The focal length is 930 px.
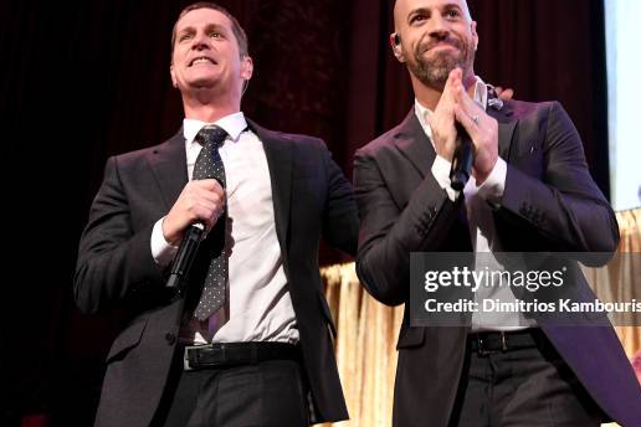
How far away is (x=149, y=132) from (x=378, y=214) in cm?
452

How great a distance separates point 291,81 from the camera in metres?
5.74

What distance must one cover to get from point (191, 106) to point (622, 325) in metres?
2.55

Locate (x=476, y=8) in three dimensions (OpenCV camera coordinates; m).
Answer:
(0.82, -1.08, 4.84)

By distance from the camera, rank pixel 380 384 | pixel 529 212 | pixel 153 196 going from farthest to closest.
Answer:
pixel 380 384 → pixel 153 196 → pixel 529 212

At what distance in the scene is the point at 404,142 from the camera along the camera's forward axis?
2.00m

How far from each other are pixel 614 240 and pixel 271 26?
14.0 feet

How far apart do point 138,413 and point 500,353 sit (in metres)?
0.73

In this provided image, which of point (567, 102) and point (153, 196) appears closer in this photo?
point (153, 196)

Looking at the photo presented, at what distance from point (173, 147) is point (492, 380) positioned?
3.17 feet

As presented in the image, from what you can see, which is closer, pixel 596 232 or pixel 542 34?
pixel 596 232

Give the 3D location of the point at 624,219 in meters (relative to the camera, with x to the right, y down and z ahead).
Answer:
(1.36, 0.03, 4.13)

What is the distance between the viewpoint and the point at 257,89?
5.60m

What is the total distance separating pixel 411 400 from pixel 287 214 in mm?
539

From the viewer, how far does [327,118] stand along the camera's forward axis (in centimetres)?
579

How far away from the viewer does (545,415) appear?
1.65 metres

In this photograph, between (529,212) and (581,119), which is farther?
(581,119)

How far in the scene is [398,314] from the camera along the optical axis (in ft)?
16.9

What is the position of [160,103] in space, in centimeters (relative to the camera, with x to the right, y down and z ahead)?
(-107, -74, 626)

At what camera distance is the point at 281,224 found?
2.05 meters

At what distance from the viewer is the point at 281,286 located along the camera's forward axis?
2.01 meters

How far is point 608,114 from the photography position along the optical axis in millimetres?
4268

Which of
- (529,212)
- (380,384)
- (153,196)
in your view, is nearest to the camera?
(529,212)
